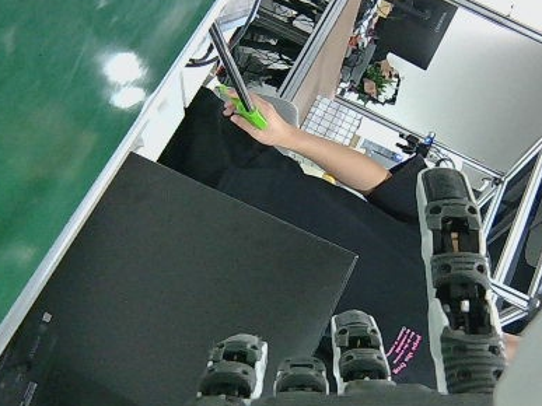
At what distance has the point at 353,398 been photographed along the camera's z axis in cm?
10.0

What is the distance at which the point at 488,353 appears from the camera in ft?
0.56

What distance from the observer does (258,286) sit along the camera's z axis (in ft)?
1.99

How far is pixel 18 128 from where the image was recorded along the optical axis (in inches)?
7.59

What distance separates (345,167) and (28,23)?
4.383 ft

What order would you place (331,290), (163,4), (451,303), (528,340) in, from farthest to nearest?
(331,290) > (163,4) > (451,303) > (528,340)

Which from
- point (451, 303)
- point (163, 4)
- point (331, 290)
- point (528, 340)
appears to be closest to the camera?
point (528, 340)

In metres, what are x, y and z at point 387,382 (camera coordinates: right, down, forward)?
(0.038, 0.059, 0.210)

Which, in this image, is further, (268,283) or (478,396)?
(268,283)

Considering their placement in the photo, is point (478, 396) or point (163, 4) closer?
point (478, 396)

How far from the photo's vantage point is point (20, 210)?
0.22 m

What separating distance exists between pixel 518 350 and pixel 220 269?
21.19 inches

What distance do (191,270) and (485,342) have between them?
1.510ft

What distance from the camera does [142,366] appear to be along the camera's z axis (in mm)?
614

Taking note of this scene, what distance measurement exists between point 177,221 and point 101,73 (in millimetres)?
394

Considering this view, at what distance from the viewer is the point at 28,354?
63.1cm

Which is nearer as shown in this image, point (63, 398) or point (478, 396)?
point (478, 396)

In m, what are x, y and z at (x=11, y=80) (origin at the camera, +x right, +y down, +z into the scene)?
(-0.067, -0.032, 0.175)

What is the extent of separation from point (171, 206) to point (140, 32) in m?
0.38

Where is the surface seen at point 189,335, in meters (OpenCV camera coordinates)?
(-0.076, 0.124, 0.609)

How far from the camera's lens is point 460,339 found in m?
0.18

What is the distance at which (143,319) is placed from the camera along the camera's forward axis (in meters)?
0.62

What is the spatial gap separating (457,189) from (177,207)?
1.420ft
